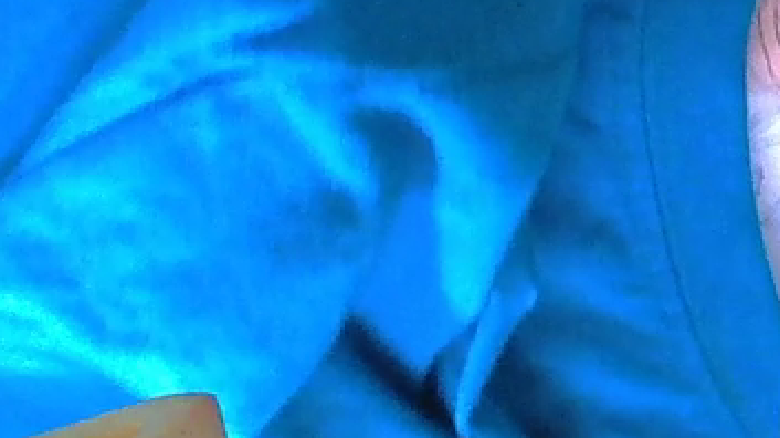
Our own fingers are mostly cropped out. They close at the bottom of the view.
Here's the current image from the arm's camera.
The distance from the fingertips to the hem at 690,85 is 6.3 cm.
